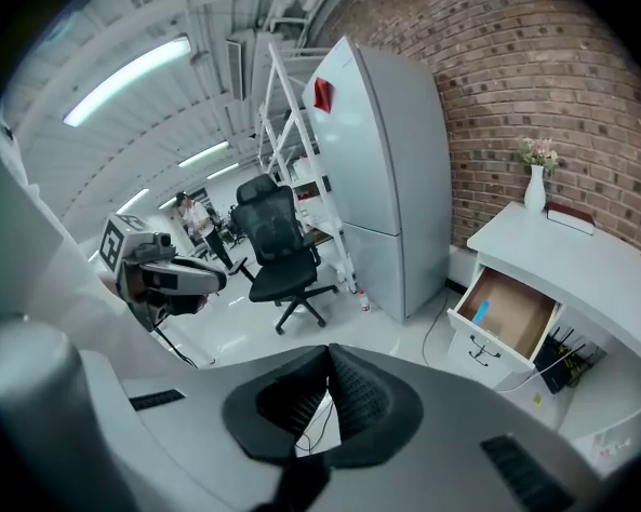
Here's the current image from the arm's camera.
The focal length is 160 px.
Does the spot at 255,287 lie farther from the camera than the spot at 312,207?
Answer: No.
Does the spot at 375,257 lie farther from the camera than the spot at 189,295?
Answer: Yes.
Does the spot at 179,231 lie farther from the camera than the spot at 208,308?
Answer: Yes.
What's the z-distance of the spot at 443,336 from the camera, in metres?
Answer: Approx. 0.88 m.
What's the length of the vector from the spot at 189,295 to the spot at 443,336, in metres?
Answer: Approx. 1.33 m.
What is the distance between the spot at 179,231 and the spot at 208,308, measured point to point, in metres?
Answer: Approx. 3.92 m.
